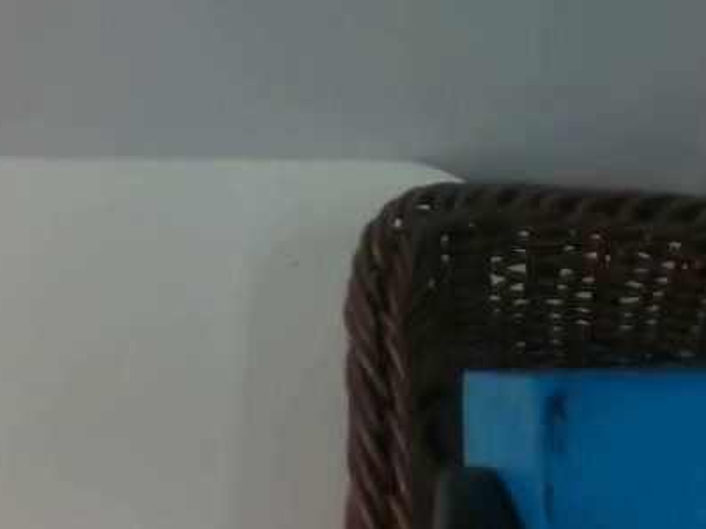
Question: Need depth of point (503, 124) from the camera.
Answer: 39.1 centimetres, roughly.

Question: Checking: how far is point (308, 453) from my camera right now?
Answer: Roughly 33.9 centimetres.

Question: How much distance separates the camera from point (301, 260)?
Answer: 37.3 centimetres.

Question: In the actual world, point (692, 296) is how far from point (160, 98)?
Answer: 18.0 centimetres

